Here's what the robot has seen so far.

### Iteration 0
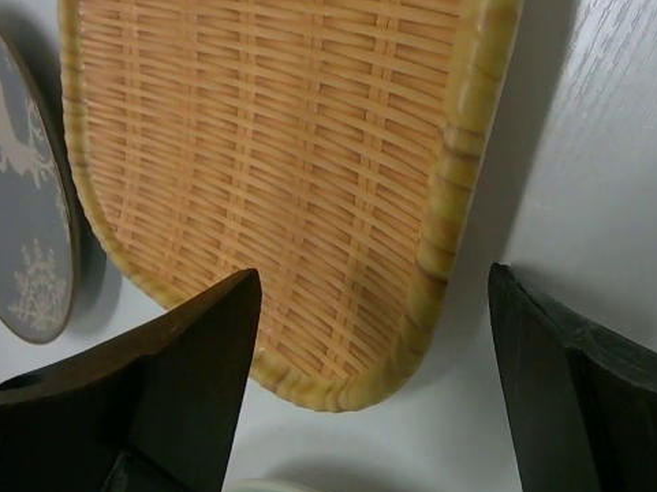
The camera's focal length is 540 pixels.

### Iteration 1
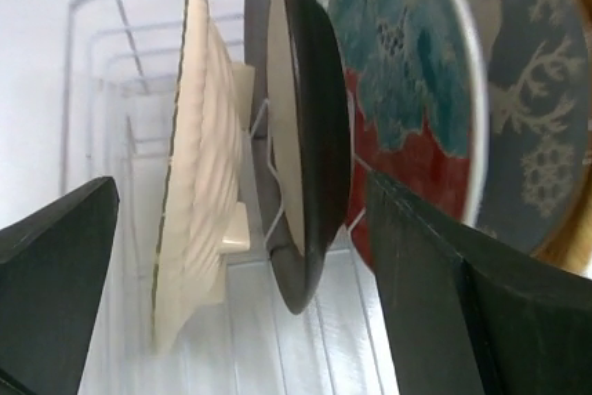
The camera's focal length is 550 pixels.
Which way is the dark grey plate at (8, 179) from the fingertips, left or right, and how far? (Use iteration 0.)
231 mm to the left
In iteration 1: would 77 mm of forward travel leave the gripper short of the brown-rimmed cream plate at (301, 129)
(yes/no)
no
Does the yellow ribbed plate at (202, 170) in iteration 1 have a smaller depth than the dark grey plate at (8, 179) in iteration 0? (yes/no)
yes
